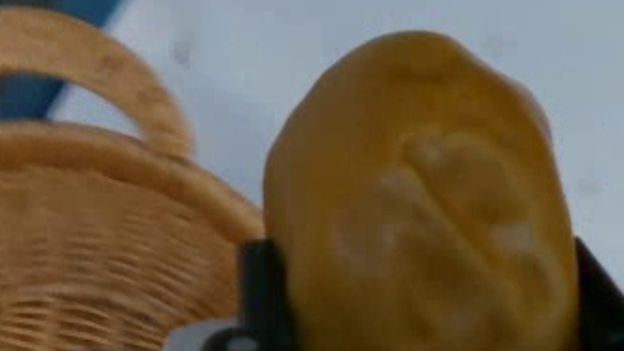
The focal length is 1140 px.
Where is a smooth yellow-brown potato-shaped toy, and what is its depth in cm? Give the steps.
Location: (416, 202)
Opposite edges: (291, 298), (572, 232)
Span in pixels = √((572 − 291)² + (298 − 232)²) = 289 px
Real span ≈ 3.9 cm
Distance = focal length × real span / span in pixels = 1140 × 3.9 / 289 = 15.4 cm
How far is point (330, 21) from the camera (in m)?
0.536
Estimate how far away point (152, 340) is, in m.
0.458
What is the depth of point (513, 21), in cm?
52.0
